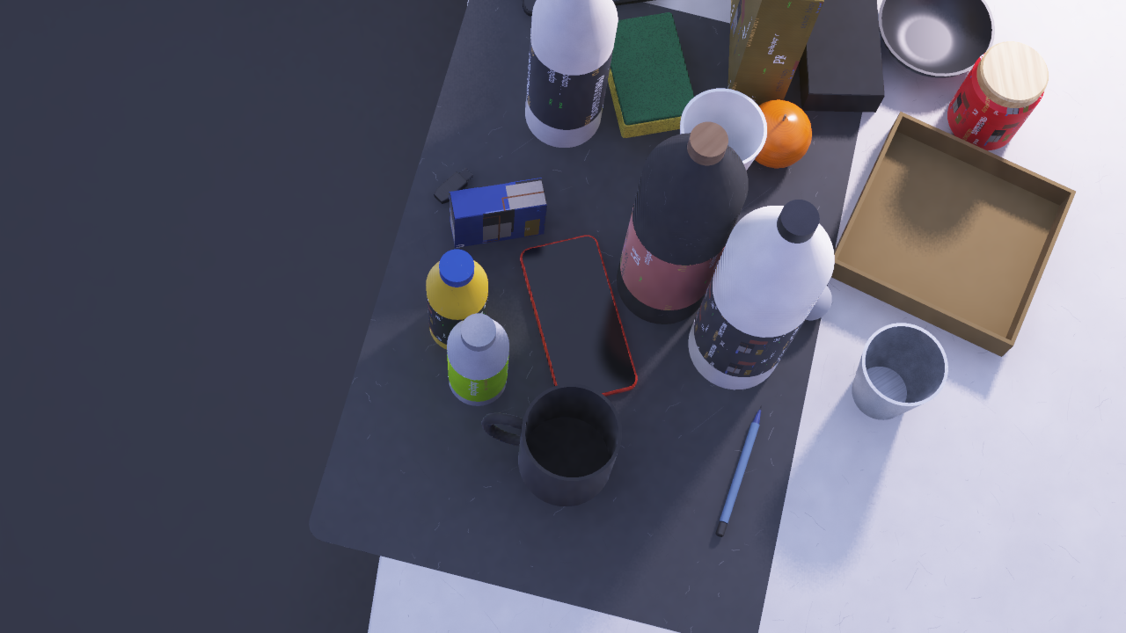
Let me know the depth of the pen located at (x=738, y=476). Roughly is fine.
1.4 metres
Given 0.84 metres, is the phone located at (x=578, y=316) nearer the camera than that?
no
I want to know how far the pen located at (x=738, y=476) is from the phone located at (x=578, y=316). Roughly is fine.
0.2 metres
Depth reading at the spot at pixel (x=264, y=420)? Roughly is fine.
2.1 metres
